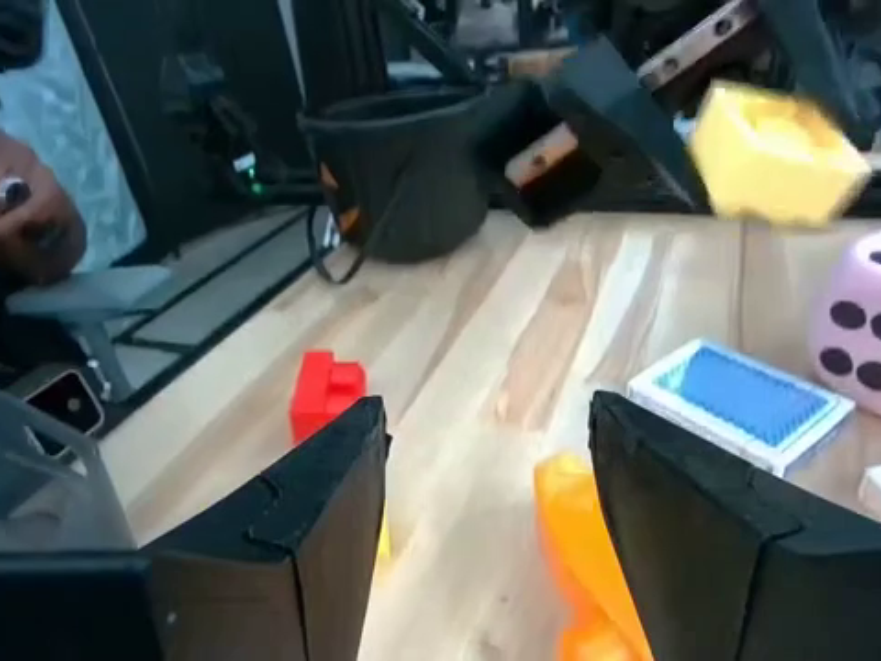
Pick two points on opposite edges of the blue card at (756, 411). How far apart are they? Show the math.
True size ≈ 9.3 cm
Opposite edges: (654, 363), (823, 442)
Apparent size = √((823 − 654)² + (442 − 363)²) = 187 px
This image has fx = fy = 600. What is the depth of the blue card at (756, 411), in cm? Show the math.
Distance = focal length × true size ÷ apparent size = 600 × 9.3 ÷ 187 = 29.8 cm
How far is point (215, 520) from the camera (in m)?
0.064
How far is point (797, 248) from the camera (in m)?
0.485
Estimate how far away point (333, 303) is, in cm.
50.9
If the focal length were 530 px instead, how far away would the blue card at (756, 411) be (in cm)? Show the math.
Distance = focal length × true size ÷ apparent size = 530 × 9.3 ÷ 187 = 26.4 cm
